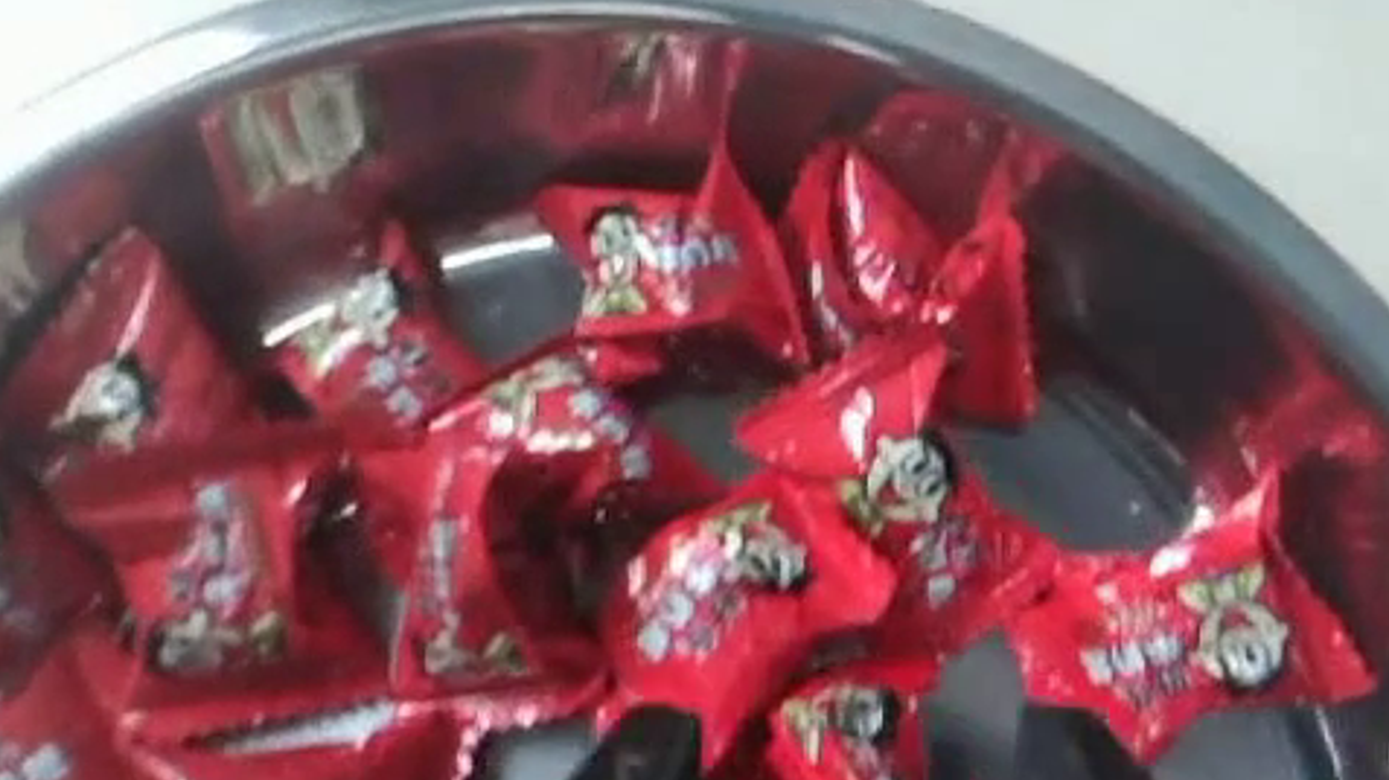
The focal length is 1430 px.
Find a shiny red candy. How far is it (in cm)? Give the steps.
Position in the image: (1204, 624)
Edge pixels: (1035, 698), (1311, 588)
Size in pixels = √((1311 - 1035)² + (698 - 588)²) = 297 px
Physical size ≈ 3.8 cm
Distance = focal length · physical size / size in pixels = 1430 · 3.8 / 297 = 18.3 cm
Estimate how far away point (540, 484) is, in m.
0.18
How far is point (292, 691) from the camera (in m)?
0.18
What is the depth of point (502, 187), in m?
0.20
